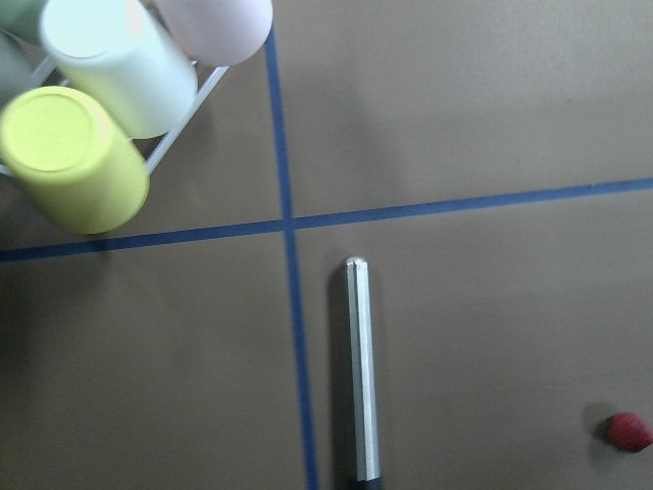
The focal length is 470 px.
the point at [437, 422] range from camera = 0.389 metres
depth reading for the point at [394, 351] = 0.395 metres
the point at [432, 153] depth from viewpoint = 0.413 metres
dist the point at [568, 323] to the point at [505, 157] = 0.151 metres
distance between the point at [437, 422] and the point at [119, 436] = 0.258 metres
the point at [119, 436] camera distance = 0.383 metres
